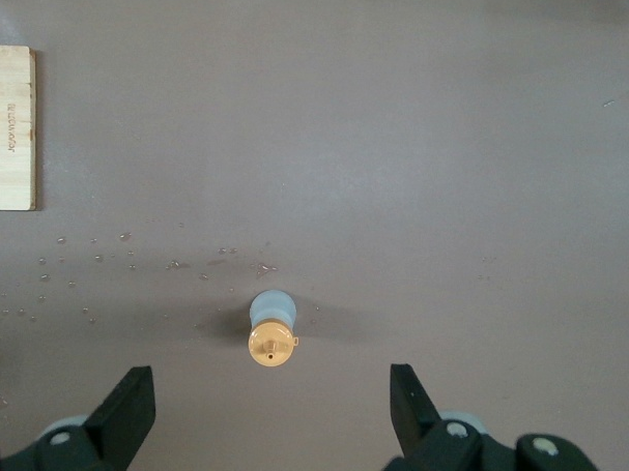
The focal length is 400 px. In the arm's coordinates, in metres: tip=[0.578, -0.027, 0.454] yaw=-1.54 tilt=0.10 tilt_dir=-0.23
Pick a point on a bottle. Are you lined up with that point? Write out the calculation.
Bottle: pixel (273, 329)
Where the gripper would land: (282, 256)
Error right in the image ≈ -0.010 m
Error up in the image ≈ -0.068 m
Image right, in the arm's axes = (cos(yaw), sin(yaw)) = (cos(-1.54), sin(-1.54)) = (0.031, -1.000)
Image up, in the arm's axes = (-sin(yaw), cos(yaw)) = (1.000, 0.031)
Move = error right · image right + error up · image up = -0.010 · (0.031, -1.000) + (-0.068) · (1.000, 0.031) = (-0.068, 0.008) m
Target = tip + move = (0.578, -0.027) + (-0.068, 0.008) = (0.510, -0.019) m
Length of the move = √((-0.068)² + 0.008²) = 0.068 m
Lined up (within 0.02 m)? 0.068 ≥ 0.02, so no
